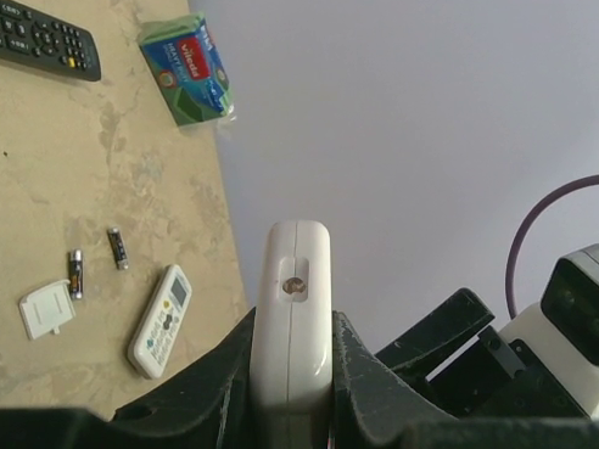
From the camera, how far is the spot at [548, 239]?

28.5 inches.

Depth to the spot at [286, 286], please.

4.3 inches.

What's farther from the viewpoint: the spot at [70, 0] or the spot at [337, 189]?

The spot at [337, 189].

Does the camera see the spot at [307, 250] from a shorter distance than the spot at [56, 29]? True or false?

True.

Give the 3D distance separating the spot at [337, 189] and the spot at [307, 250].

27.0 inches.

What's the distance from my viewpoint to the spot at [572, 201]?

28.1 inches.

